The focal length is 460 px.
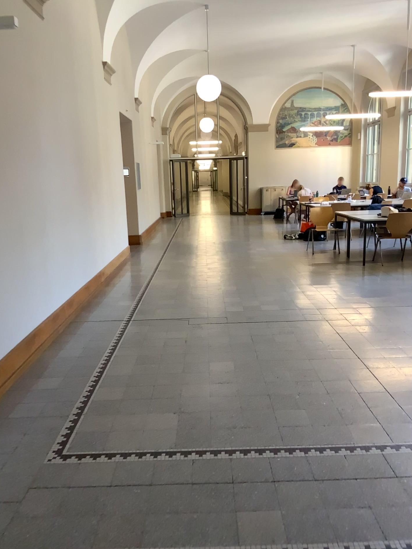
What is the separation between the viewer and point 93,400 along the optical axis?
10.4 feet

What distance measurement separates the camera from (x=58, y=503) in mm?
2163

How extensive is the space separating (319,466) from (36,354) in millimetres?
2540

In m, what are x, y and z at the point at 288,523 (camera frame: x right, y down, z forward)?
(0.35, 1.06, 1.99)

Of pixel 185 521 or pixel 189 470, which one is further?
pixel 189 470

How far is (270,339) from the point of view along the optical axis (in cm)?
421

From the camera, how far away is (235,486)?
224cm

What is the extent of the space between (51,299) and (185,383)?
5.85ft

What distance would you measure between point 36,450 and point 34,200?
88.0 inches

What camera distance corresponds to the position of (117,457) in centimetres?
250

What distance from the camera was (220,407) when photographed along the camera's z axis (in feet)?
9.88

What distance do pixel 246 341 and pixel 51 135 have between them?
110 inches

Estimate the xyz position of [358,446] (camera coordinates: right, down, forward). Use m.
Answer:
(0.83, 0.93, 2.53)

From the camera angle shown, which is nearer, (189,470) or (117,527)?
(117,527)

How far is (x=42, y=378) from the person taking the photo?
3.51m

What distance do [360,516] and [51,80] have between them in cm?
461

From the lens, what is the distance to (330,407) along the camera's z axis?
2974 mm

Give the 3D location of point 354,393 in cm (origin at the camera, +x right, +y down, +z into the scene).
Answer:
(100, 80, 314)

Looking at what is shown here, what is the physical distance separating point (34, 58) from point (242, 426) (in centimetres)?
364

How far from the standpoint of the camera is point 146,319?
4.91m
